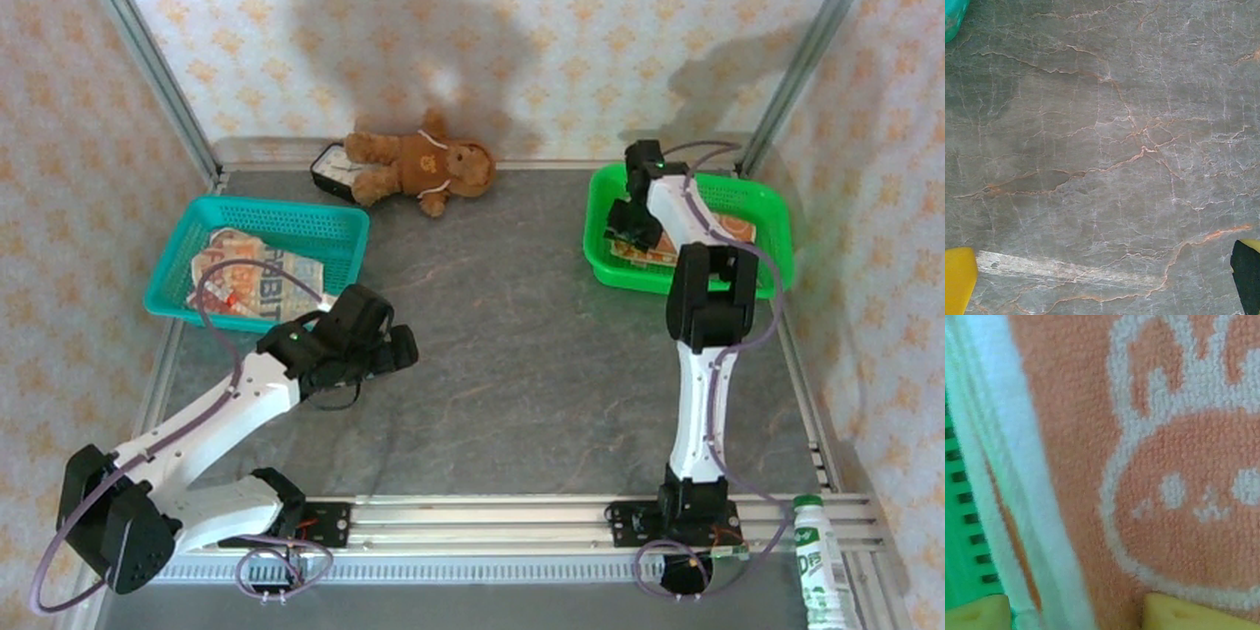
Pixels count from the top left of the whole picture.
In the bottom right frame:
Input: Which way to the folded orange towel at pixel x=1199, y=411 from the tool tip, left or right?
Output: right
